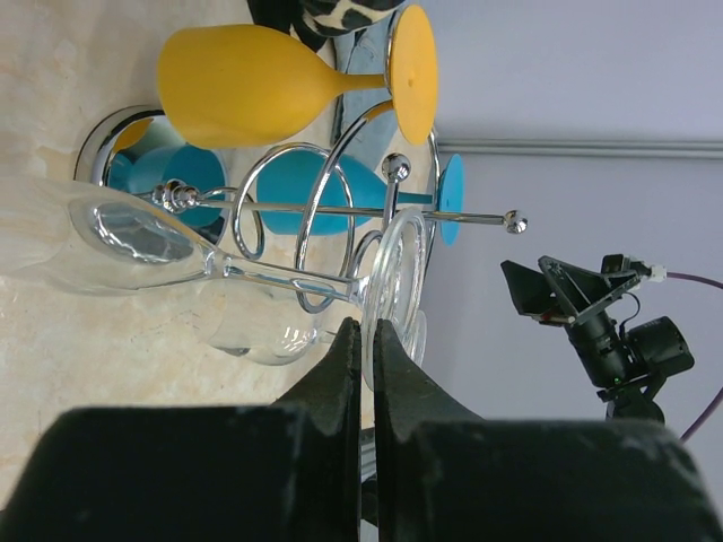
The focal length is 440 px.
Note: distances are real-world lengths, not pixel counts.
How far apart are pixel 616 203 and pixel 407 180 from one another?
0.46 meters

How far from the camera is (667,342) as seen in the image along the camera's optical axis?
0.53 metres

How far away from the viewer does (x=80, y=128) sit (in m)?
0.32

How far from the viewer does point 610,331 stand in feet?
1.82

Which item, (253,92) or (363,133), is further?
(363,133)

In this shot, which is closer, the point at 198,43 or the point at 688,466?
the point at 688,466

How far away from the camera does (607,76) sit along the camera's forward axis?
2.559 feet

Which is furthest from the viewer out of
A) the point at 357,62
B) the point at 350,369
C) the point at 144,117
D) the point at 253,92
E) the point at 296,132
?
the point at 357,62

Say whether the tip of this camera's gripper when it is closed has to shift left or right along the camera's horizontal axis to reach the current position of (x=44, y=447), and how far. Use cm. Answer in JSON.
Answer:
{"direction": "left", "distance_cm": 2.6}

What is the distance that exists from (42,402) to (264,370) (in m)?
0.27

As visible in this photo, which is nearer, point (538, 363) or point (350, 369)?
point (350, 369)

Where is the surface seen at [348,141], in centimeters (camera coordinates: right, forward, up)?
(-1.0, 23.7, 7.0)

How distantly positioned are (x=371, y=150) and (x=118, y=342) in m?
0.47

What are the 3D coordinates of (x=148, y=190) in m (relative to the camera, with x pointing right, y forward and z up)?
(-0.183, 0.367, 0.068)

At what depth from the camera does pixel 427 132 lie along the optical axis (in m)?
0.28

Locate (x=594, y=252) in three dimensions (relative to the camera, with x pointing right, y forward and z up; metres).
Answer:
(0.487, 0.939, 0.041)

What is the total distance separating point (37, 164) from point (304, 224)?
0.688 feet

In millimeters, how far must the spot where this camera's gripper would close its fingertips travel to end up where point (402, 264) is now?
28

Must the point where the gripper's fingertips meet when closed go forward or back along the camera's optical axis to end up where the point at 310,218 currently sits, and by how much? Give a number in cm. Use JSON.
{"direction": "forward", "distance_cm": 7.8}

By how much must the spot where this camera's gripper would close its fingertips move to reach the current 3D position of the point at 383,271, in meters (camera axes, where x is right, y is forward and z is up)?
(0.005, 0.001, 0.019)

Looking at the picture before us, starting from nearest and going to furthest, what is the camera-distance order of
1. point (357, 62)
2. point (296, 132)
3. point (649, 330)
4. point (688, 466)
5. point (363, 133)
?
1. point (688, 466)
2. point (296, 132)
3. point (649, 330)
4. point (357, 62)
5. point (363, 133)

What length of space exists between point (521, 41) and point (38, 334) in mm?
790

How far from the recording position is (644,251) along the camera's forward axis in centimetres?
90.2

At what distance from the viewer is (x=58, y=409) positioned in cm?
33.1

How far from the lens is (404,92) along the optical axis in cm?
24.2

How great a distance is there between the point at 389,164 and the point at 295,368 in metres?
0.48

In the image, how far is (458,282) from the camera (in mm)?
1037
